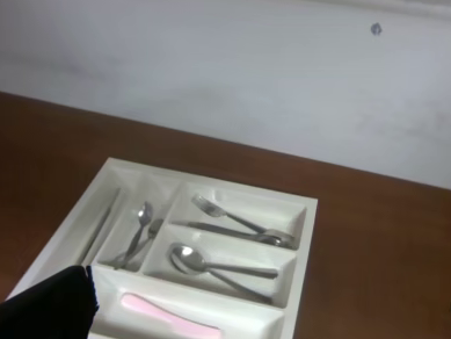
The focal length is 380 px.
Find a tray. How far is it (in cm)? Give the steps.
Position in the image: (303, 253)
Opposite edges: (48, 242), (301, 293)
Size in pixels = sqrt((301 - 48)**2 + (293 - 242)**2) = 258 px
Real size ~ 43.7 cm
Depth = focal length * real size / size in pixels = 380 * 43.7 / 258 = 64.4 cm
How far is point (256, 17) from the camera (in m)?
0.652
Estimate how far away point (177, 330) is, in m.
0.585
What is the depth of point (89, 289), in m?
0.093
